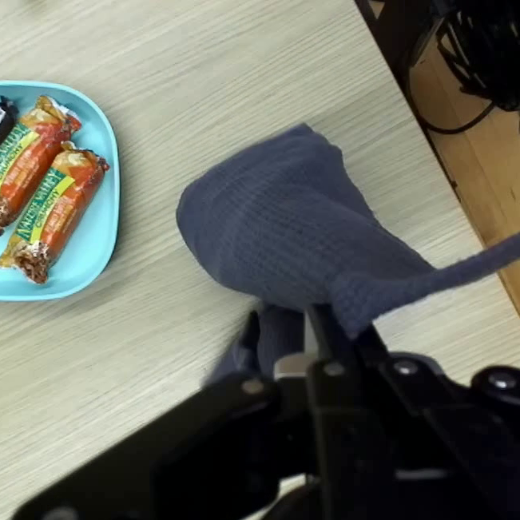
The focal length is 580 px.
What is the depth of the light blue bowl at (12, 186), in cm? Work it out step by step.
Physical size ≈ 18.8 cm
Endpoints: (12, 81), (12, 300)
Size in pixels = 300 - 81 = 219 px
Depth = focal length * physical size / size in pixels = 580 * 18.8 / 219 = 49.8 cm
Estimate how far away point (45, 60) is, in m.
0.52
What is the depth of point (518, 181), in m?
1.21
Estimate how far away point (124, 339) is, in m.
0.53
